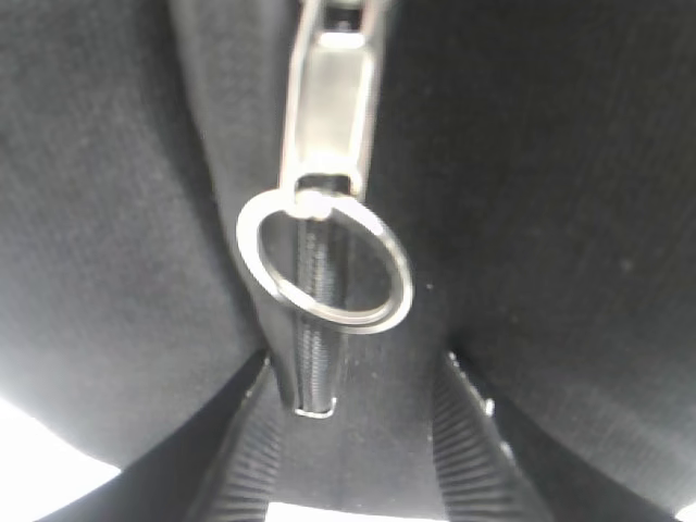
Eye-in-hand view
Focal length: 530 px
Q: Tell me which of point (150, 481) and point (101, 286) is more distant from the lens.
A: Point (101, 286) is further.
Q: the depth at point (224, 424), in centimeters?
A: 8.5 centimeters.
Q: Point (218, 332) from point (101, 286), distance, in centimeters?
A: ~2.5 centimeters
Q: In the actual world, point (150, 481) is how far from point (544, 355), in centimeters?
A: 7.5 centimeters
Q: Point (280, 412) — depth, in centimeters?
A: 11.0 centimeters.
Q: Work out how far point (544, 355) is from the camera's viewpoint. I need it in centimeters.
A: 10.7 centimeters, roughly.
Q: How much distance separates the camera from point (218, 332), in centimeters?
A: Looks like 11.7 centimeters.
